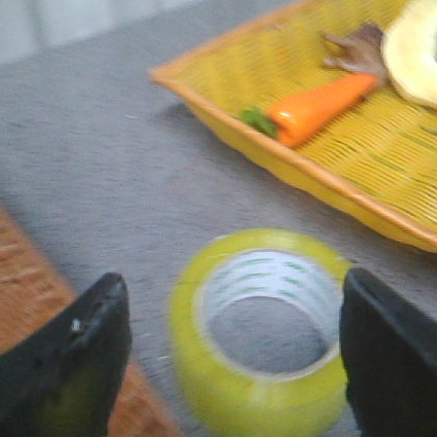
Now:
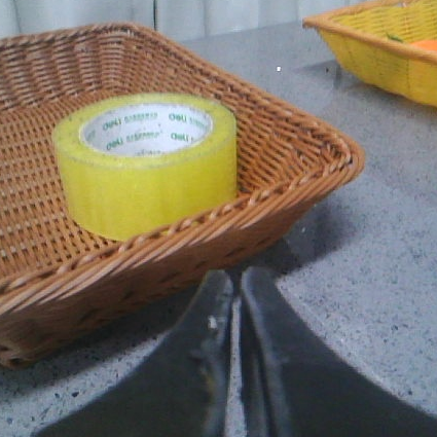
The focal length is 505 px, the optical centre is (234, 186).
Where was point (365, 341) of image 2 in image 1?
out of view
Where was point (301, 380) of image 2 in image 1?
on the gripper
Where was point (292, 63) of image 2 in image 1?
[149, 102]
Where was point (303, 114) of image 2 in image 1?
hidden
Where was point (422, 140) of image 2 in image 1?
hidden
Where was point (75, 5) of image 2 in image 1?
out of view
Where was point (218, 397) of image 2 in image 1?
on the gripper
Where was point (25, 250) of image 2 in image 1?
out of view
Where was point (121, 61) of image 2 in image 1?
out of view
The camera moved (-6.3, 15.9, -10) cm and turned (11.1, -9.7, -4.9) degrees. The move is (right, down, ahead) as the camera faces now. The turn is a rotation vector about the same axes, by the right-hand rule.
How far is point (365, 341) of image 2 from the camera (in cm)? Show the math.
Match in image 1: out of view, so can't triangulate
Estimated depth ≈ 24.9 cm
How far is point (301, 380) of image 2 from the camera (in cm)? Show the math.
Match in image 1: it moves with the camera, so can't triangulate
Estimated depth ≈ 6.8 cm
